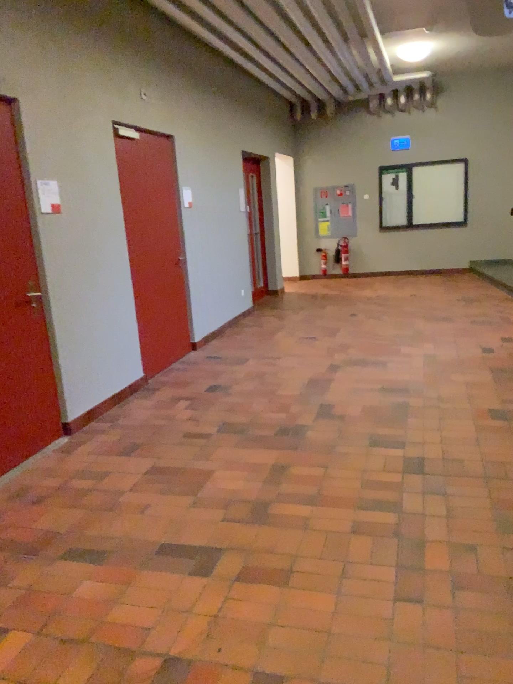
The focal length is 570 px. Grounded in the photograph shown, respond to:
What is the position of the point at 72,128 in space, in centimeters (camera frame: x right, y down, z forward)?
(-130, -146, 401)

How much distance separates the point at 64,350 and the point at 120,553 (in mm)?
1818

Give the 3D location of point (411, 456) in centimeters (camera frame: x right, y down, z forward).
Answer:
(87, 68, 316)

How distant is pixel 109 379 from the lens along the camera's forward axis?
4492mm

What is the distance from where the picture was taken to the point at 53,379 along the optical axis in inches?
147

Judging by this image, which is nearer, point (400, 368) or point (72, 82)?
point (72, 82)

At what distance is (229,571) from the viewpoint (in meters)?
2.26

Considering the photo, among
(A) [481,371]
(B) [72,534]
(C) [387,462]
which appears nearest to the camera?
(B) [72,534]

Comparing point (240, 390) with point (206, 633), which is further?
point (240, 390)

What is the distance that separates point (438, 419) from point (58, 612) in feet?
8.21

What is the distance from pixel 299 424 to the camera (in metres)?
3.75

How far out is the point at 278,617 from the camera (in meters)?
1.99

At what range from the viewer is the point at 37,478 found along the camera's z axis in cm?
321

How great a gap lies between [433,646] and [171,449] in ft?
6.69

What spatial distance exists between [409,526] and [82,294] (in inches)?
109

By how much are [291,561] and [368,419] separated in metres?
1.60

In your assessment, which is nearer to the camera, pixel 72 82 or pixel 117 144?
pixel 72 82

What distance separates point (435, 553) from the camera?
229 cm

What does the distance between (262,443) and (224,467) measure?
37 centimetres

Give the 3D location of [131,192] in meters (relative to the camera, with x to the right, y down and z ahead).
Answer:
(-1.07, -1.22, 4.87)

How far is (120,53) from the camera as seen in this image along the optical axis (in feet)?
15.3

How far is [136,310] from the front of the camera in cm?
497

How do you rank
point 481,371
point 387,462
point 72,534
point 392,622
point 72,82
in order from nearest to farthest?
1. point 392,622
2. point 72,534
3. point 387,462
4. point 72,82
5. point 481,371
